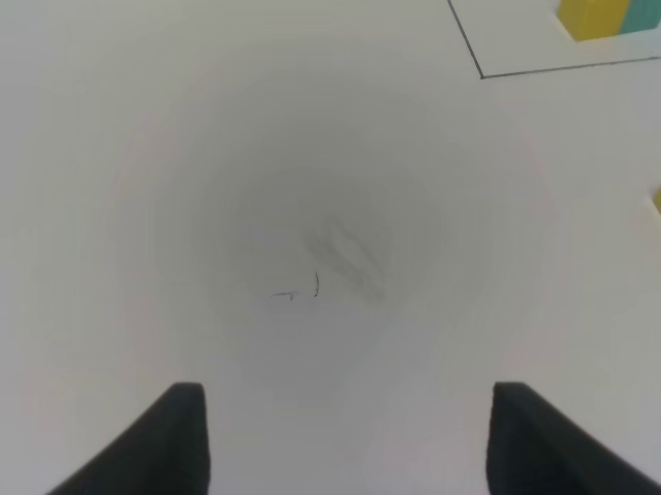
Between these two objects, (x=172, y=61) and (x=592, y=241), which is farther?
(x=172, y=61)

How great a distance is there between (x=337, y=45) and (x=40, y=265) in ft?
0.866

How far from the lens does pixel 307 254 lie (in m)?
0.375

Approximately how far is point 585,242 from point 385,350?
5.44 inches

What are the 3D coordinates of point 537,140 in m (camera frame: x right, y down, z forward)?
(0.139, -0.069, 0.421)

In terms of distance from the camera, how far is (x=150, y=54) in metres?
0.482

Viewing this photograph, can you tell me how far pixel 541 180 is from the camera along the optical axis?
40.1 cm

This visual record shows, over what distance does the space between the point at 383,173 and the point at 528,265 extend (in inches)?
4.24

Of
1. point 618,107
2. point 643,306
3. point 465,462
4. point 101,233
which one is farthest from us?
point 618,107

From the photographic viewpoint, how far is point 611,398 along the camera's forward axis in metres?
0.320

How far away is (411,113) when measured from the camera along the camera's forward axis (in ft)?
1.439

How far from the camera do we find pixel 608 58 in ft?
1.523

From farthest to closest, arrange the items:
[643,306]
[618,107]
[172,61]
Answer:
[172,61] > [618,107] > [643,306]

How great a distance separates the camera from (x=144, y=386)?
0.331 m

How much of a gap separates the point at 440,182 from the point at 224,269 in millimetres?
148

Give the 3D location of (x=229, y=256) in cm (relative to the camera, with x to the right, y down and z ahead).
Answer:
(-5.9, 0.7, 37.5)

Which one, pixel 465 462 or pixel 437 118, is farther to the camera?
pixel 437 118

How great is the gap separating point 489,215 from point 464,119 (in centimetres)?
8.3

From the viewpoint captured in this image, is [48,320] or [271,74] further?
[271,74]

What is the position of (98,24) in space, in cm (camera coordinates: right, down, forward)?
(-18.3, -17.5, 50.5)

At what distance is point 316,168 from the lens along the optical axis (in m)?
0.412

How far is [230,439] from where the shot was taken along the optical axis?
1.028ft

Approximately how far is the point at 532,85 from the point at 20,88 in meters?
0.371
